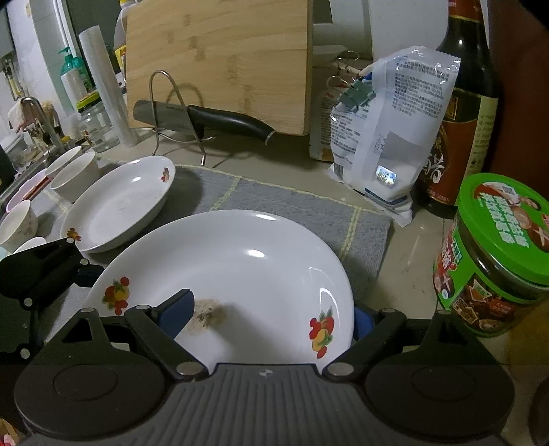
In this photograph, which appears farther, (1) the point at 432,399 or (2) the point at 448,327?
(2) the point at 448,327

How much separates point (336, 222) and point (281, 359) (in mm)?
136

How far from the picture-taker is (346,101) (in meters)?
0.204

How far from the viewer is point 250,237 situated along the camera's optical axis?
6.86 inches

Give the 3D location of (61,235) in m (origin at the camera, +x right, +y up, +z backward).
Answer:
(-0.255, -0.001, -0.244)

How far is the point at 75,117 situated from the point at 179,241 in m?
0.942

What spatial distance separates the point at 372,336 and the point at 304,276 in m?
0.076

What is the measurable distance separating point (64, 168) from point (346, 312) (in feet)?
1.728

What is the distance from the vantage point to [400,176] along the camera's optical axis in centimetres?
19.4

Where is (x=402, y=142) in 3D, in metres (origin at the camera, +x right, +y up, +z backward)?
(0.111, 0.075, -0.178)

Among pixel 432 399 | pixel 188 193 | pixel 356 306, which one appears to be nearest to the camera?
pixel 432 399

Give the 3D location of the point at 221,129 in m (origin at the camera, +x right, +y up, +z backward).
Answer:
(-0.052, 0.122, -0.277)

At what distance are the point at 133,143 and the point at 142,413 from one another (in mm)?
564

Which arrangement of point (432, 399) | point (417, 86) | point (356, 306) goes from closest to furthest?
1. point (432, 399)
2. point (356, 306)
3. point (417, 86)

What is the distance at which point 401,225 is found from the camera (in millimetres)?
209

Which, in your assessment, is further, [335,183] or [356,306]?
[335,183]

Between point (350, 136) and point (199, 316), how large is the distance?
200mm

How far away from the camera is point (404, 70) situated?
0.144m

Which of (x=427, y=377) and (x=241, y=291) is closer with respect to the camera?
(x=427, y=377)

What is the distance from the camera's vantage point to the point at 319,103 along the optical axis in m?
0.258

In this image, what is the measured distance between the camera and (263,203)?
0.855ft

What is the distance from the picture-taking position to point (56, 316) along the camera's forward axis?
19.7cm

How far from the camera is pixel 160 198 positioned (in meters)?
0.245
